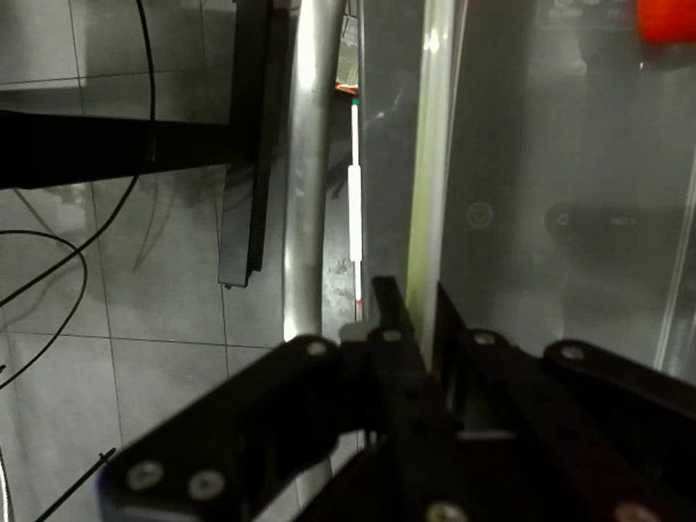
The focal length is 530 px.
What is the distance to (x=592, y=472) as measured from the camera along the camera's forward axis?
79 millimetres

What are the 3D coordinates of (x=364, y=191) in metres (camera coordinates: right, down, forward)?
(0.006, -0.028, 0.215)

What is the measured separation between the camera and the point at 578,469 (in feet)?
0.261

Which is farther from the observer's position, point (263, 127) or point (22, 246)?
point (22, 246)

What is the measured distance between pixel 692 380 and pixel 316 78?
0.723ft

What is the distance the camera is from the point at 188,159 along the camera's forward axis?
2.471ft

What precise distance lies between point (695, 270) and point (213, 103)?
3.467 feet

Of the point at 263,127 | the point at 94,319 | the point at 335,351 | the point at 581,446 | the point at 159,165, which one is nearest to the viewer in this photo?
the point at 581,446

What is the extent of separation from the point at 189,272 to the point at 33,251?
43.3cm

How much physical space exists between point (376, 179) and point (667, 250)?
4.13 inches

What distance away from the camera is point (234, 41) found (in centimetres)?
101.0

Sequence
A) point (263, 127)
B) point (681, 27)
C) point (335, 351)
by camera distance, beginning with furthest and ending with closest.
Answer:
point (263, 127) > point (681, 27) > point (335, 351)

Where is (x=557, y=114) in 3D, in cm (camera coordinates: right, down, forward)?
(6.9, -4.9, 18.1)

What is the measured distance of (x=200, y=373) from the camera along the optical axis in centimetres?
126.0

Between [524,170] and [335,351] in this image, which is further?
[524,170]

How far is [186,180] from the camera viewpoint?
3.831ft

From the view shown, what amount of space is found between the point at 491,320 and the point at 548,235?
0.124 ft

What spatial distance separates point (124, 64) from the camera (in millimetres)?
1140

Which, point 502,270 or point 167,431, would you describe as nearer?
point 167,431

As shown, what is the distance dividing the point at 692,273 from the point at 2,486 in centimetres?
176.3

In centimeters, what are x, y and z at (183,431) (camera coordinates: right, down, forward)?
(-2.9, 3.0, 9.2)

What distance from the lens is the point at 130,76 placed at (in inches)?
44.96

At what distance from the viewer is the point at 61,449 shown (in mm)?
1398
